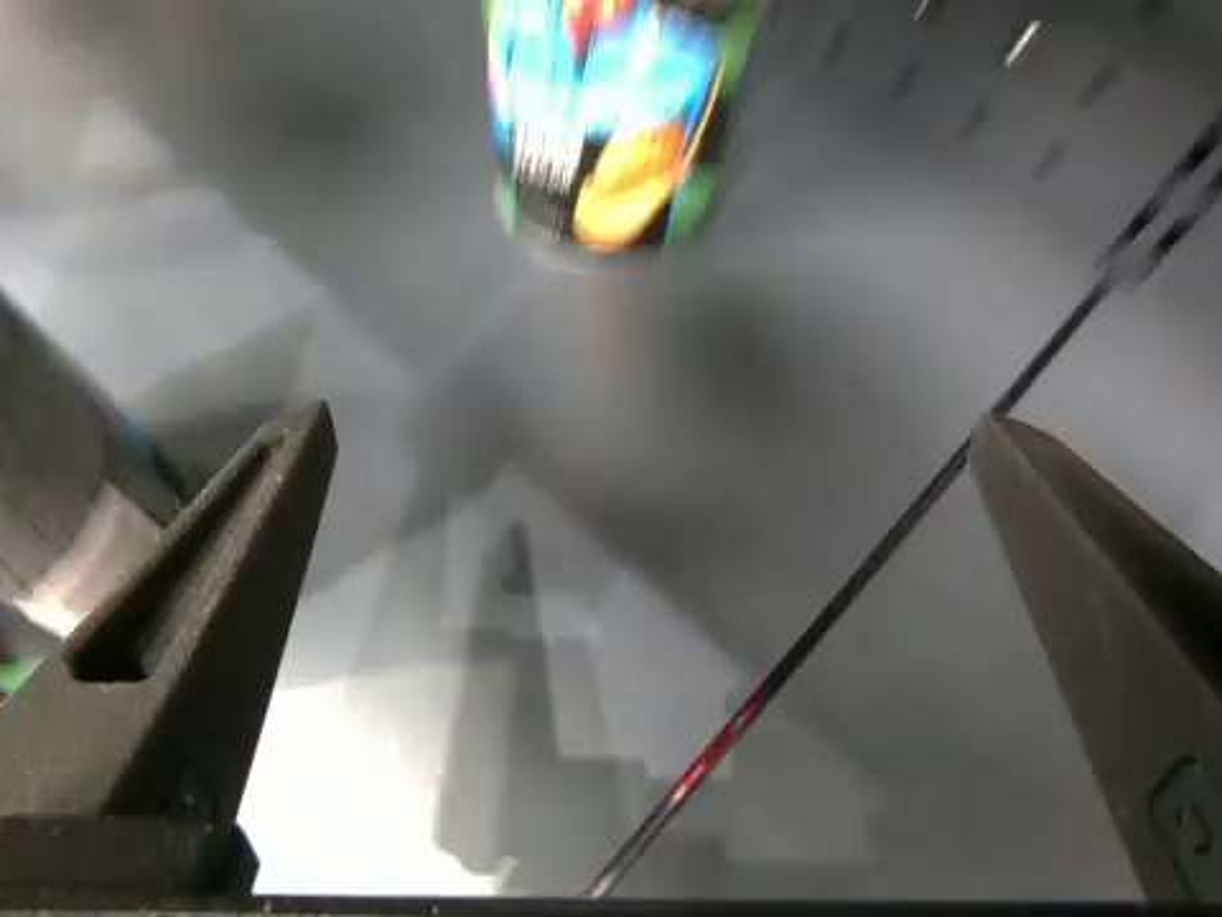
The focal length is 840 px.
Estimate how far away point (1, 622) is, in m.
0.15
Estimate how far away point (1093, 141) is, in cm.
24.3
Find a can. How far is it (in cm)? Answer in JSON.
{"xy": [617, 72], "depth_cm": 19.6}
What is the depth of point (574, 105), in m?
0.21
